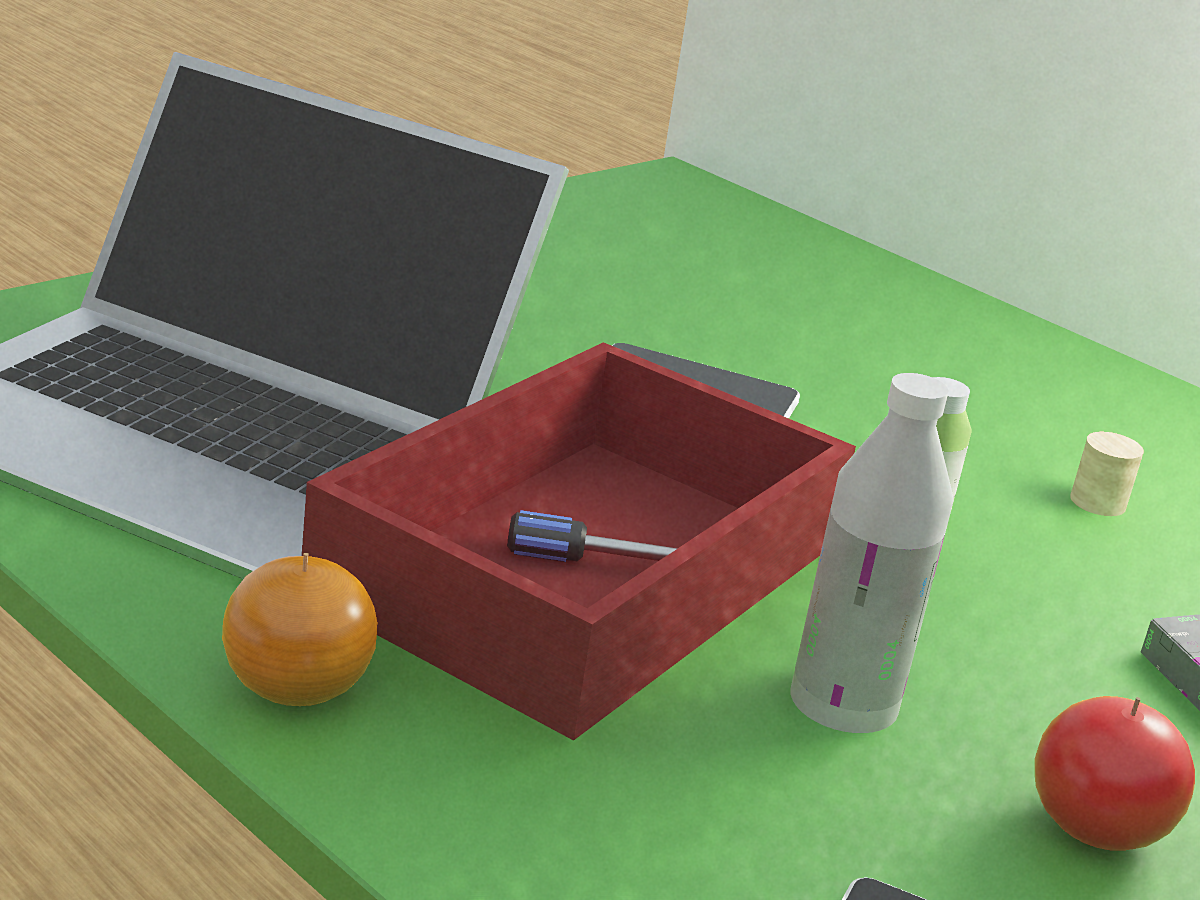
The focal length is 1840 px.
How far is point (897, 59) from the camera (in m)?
1.68
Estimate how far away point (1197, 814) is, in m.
1.01
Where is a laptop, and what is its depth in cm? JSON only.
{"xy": [269, 312], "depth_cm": 130.8}
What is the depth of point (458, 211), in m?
1.27
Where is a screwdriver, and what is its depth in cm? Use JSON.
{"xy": [569, 540], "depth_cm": 113.3}
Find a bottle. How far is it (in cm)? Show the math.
Position in the image: (876, 566)
Opposite edges: (839, 730), (921, 375)
Size in pixels = √((921 - 839)² + (730 - 375)²) = 364 px
Real size ≈ 20.9 cm
Distance = focal length · real size / size in pixels = 1840 · 20.9 / 364 = 105.6 cm
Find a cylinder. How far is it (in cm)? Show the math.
Position in the image: (1106, 473)
Opposite edges: (1095, 513), (1118, 434)
Size in pixels = √((1118 - 1095)² + (513 - 434)²) = 82 px
Real size ≈ 6.0 cm
Distance = focal length · real size / size in pixels = 1840 · 6.0 / 82 = 134.6 cm
